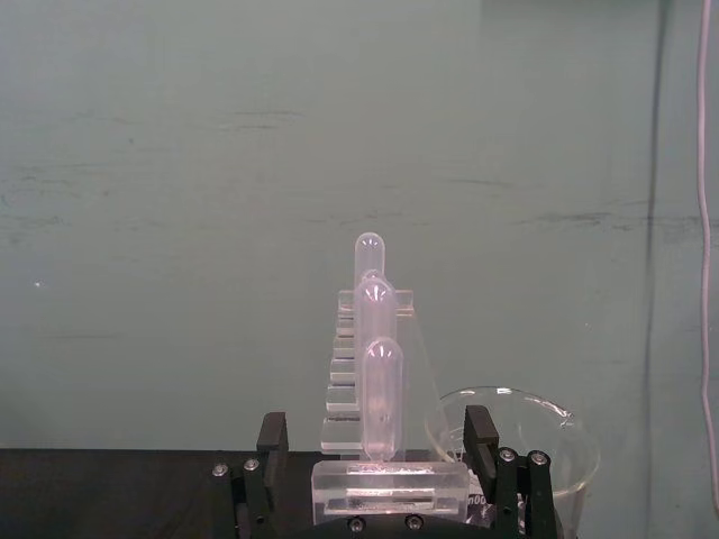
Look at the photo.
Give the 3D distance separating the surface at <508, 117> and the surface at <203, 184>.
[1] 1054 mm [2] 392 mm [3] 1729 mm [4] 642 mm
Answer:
2
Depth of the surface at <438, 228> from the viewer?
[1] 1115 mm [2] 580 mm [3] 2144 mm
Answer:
2
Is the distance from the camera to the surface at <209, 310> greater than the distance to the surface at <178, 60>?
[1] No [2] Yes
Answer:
2
